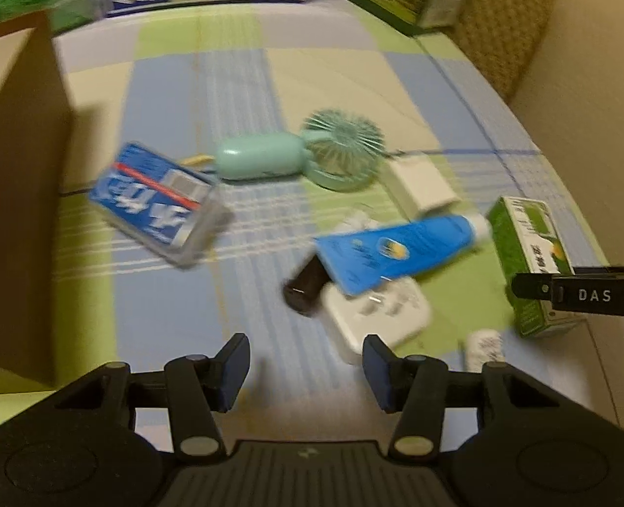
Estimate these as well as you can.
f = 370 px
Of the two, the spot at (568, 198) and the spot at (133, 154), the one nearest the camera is the spot at (133, 154).
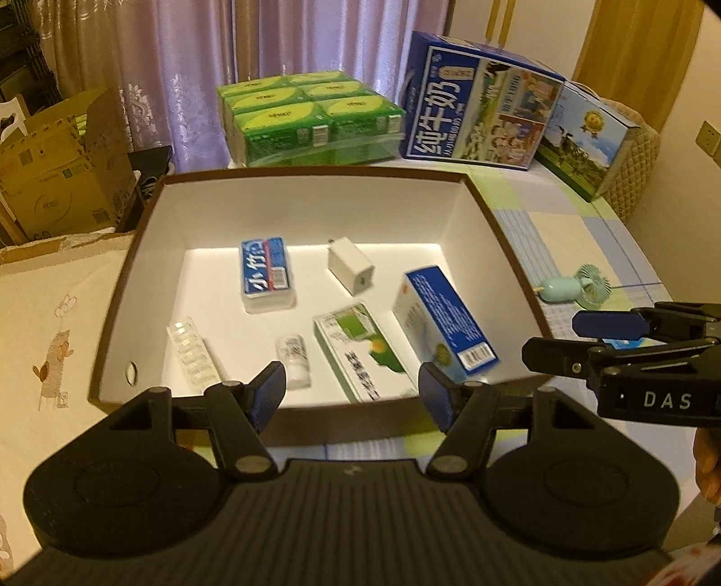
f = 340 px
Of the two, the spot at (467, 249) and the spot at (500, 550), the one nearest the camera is the spot at (500, 550).
